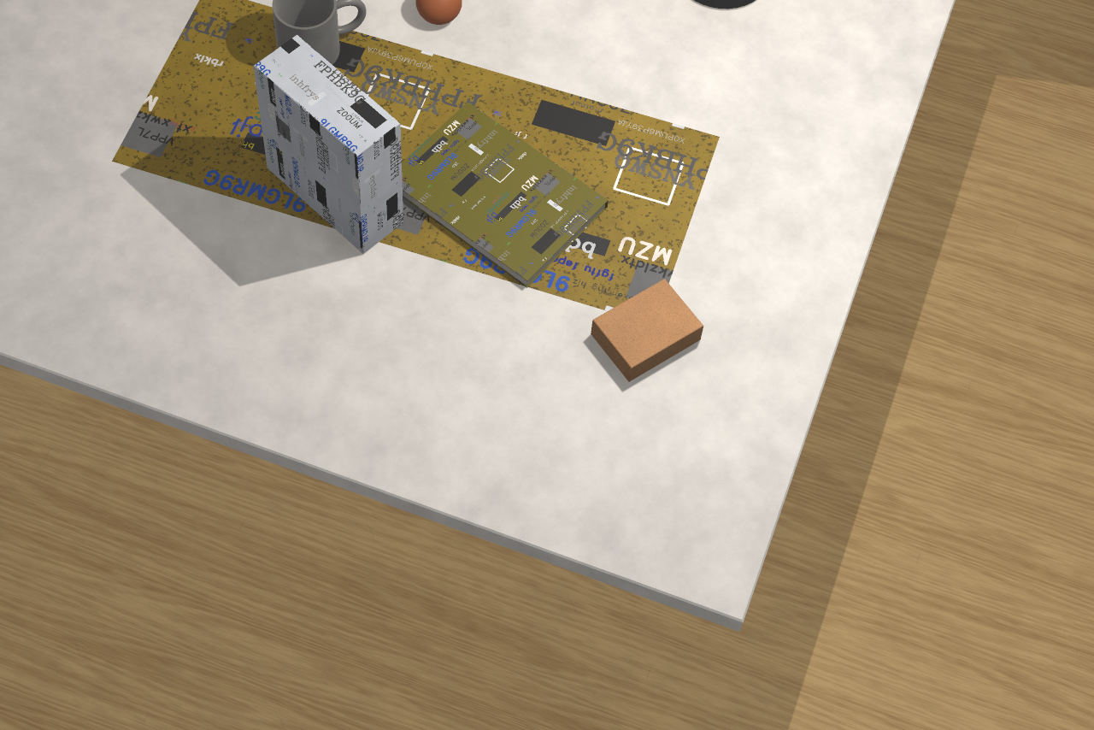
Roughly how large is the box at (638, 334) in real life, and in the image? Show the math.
Real size ≈ 10.5 cm
Edge pixels: (606, 353), (686, 306)
Apparent size = √((686 − 606)² + (353 − 306)²) = 93 px
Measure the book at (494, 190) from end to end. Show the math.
Real size ≈ 21.6 cm
Edge pixels: (425, 140), (568, 244)
Apparent size = √((568 − 425)² + (244 − 140)²) = 177 px
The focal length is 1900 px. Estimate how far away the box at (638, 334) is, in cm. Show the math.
Depth = focal length × real size / apparent size = 1900 × 10.5 / 93 = 214.5 cm
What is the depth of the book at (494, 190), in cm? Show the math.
Depth = focal length × real size / apparent size = 1900 × 21.6 / 177 = 231.9 cm
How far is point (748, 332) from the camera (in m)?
2.135
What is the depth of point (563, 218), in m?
2.180
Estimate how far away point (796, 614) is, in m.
2.811
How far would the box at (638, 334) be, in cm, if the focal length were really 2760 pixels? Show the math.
Depth = focal length × real size / apparent size = 2760 × 10.5 / 93 = 311.6 cm
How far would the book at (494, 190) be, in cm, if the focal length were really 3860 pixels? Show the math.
Depth = focal length × real size / apparent size = 3860 × 21.6 / 177 = 471.1 cm
